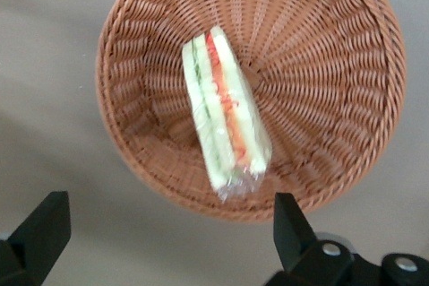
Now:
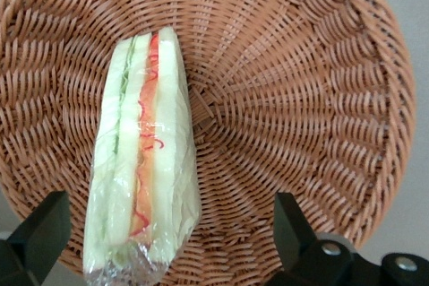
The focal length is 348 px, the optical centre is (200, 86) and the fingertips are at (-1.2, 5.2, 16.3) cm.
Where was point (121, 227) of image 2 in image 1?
[229, 157]
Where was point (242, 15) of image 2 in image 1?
[264, 3]
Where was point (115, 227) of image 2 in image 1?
[226, 158]
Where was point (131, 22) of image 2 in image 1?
[186, 30]
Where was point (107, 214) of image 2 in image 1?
[219, 152]
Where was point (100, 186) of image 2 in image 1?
[208, 138]
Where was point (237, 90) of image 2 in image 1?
[274, 56]
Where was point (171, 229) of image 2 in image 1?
[259, 153]
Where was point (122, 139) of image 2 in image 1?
[210, 107]
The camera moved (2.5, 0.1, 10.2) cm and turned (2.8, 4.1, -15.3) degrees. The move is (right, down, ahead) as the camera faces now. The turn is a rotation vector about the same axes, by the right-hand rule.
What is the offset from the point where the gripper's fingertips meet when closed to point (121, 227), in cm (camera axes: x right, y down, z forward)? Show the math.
Same point in image 1: (229, 157)
Lens distortion: small
Without the rotation = (229, 157) rotated by (-2.8, -4.1, 15.3) degrees = (182, 176)
Parallax in x = 182 − 121 = 61 px
Pixels from centre = 182 − 200 = -18 px
Depth = (focal length × move right − pixels from centre × move ahead) ÷ parallax = (348 × 2.5 − (-18) × 10.2) ÷ 61 = (870 − (-183.6)) ÷ 61 = 1053.6 ÷ 61 = 17.3 cm
Right of the camera = (x − centre x) × depth ÷ focal length = (121 − 200) × 17.3 ÷ 348 = -3.9 cm
Down from the camera = (y − centre y) × depth ÷ focal length = (227 − 86) × 17.3 ÷ 348 = 7.0 cm
From the fingertips = (right, down, depth) − fingertips = (-3.9, 7.0, 17.3) − (-1.2, 5.2, 16.3) = (-2.7, 1.8, 1.0) cm
If I closed now, would that point be between the fingertips? no
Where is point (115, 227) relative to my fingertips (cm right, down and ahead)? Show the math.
Same point in image 1: (226, 158)
Lens distortion: small
Without the rotation = (226, 158) rotated by (-2.8, -4.1, 15.3) degrees = (179, 177)
Parallax in x = 179 − 115 = 64 px
Pixels from centre = 179 − 200 = -21 px
Depth = (focal length × move right − pixels from centre × move ahead) ÷ parallax = (348 × 2.5 − (-21) × 10.2) ÷ 64 = (870 − (-214.2)) ÷ 64 = 1084.2 ÷ 64 = 16.9 cm
Right of the camera = (x − centre x) × depth ÷ focal length = (115 − 200) × 16.9 ÷ 348 = -4.1 cm
Down from the camera = (y − centre y) × depth ÷ focal length = (227 − 86) × 16.9 ÷ 348 = 6.8 cm
From the fingertips = (right, down, depth) − fingertips = (-4.1, 6.8, 16.9) − (-1.2, 5.2, 16.3) = (-2.9, 1.6, 0.6) cm
If I closed now, would that point be between the fingertips? maybe
